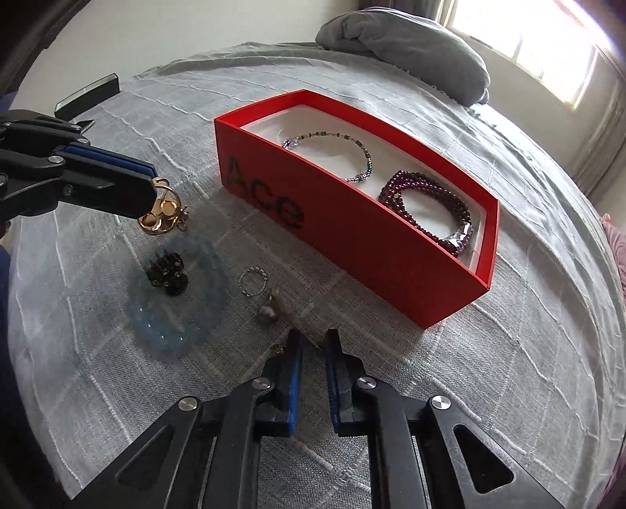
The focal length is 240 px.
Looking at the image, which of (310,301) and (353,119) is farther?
(353,119)

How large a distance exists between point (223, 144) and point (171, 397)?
151 mm

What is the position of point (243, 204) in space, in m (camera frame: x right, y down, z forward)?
(-0.050, -0.050, 0.161)

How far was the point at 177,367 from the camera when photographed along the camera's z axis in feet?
0.343

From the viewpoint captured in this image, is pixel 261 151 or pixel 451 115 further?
pixel 451 115

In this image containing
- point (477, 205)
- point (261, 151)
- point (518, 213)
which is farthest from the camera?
point (518, 213)

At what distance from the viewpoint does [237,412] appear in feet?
0.206

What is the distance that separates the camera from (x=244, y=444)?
51mm

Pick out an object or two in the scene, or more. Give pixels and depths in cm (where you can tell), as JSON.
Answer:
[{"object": "grey pillow", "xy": [411, 47]}, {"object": "light blue bead bracelet", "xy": [151, 331]}, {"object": "dark red bead bracelet", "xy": [430, 207]}, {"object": "green-beaded bracelet", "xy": [333, 150]}, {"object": "red open box", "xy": [352, 234], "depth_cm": 12.0}, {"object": "small chain ring", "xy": [253, 281]}]

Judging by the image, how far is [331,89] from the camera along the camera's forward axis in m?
0.312

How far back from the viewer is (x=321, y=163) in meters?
0.139

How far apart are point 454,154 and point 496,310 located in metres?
0.231

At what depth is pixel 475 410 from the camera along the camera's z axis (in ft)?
0.360

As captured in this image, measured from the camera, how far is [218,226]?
14.9 cm

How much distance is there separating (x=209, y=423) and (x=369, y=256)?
10.5 cm

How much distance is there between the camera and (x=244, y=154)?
126mm

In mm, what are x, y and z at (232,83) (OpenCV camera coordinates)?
(-141, -330, 298)

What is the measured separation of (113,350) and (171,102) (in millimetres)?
364
